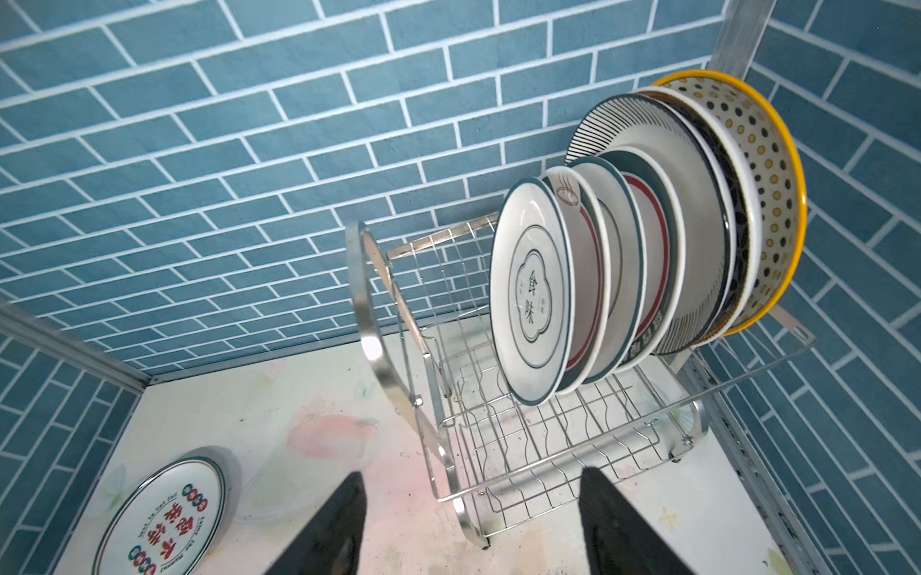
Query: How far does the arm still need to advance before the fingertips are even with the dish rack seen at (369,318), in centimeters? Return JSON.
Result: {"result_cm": 13.2}
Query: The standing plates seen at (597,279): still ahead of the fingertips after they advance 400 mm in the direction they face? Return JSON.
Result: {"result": false}
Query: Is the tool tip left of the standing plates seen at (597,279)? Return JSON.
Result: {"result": true}
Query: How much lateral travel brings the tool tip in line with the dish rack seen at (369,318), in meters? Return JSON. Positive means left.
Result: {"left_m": 0.068}
